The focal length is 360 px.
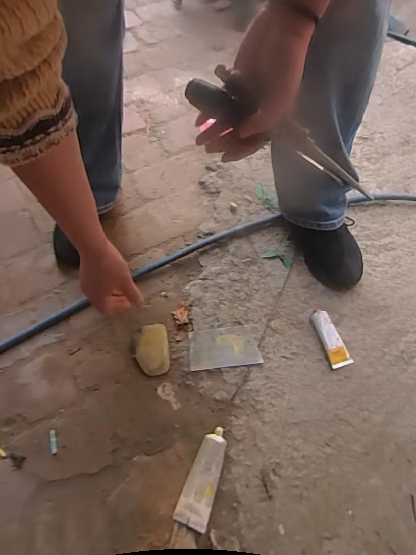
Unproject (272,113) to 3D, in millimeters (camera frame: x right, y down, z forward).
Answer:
(67, -169, 372)

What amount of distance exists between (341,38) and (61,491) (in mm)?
747

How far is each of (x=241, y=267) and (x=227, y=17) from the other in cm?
84.8

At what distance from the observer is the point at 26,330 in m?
0.69

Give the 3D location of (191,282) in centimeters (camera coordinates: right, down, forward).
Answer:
(-3.4, 0.9, 73.6)

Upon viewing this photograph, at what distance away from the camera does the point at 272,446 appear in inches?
22.81

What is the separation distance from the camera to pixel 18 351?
670 millimetres

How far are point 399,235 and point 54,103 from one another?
0.70 meters

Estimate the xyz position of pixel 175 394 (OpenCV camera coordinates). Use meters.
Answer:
(-0.057, 0.202, 0.631)

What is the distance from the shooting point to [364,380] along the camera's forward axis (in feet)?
2.05

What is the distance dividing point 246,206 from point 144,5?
0.69 m

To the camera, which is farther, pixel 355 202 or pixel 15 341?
pixel 355 202

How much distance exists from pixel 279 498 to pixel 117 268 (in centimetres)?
41.5

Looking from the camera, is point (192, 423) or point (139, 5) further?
point (139, 5)

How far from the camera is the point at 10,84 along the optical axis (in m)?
0.28

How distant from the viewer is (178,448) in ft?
1.94

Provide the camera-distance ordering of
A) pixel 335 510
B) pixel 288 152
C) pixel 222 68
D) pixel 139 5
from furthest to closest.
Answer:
1. pixel 139 5
2. pixel 288 152
3. pixel 335 510
4. pixel 222 68

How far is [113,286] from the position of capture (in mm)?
484

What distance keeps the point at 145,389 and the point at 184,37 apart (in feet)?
3.29

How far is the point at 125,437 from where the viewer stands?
23.79 inches

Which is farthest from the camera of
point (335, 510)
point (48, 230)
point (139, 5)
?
point (139, 5)

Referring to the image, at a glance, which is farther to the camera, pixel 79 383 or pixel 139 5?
pixel 139 5

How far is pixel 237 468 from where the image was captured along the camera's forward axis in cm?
57.0
